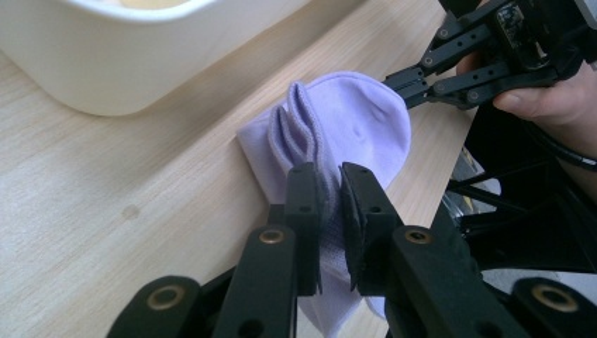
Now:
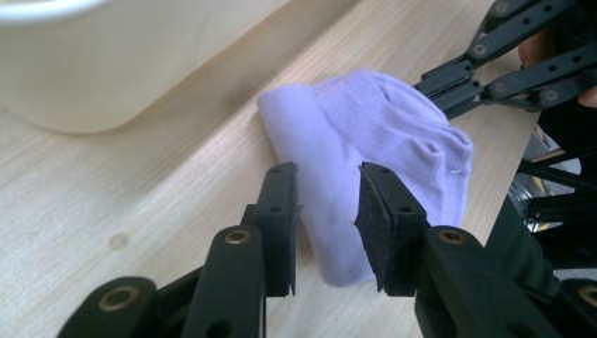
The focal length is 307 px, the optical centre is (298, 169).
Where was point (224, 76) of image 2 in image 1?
[222, 79]
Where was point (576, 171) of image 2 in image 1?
[497, 191]
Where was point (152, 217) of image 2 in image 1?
[160, 193]
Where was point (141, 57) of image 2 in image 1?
[180, 54]
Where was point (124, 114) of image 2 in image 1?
[144, 102]
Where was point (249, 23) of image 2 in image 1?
[246, 37]
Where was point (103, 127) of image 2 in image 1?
[123, 111]
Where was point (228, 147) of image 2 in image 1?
[225, 139]
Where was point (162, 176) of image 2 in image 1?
[169, 159]
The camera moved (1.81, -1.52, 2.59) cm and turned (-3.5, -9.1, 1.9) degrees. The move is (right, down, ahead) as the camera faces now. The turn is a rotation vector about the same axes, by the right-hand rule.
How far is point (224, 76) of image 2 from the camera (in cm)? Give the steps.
Match in image 1: (222, 79)
Lens distortion: small
With the camera's turn undone = (222, 79) rotated by (3.5, 9.1, -1.9) degrees = (268, 63)
Shift in x = 268 - 224 = 44 px
Pixels from centre = 268 - 298 = -30 px
Depth = (focal length × move right - pixels from centre × move ahead) / shift = (307 × 1.81 - (-30) × 2.59) / 44 = (555.67 - (-77.7)) / 44 = 633.37 / 44 = 14.4 cm
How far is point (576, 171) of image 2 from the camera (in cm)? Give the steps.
Match in image 1: (497, 191)
Lens distortion: small
With the camera's turn undone = (497, 191) rotated by (3.5, 9.1, -1.9) degrees = (575, 165)
Shift in y = 165 - 171 = -6 px, too small to triangulate
Depth by eye ≈ 110.7 cm
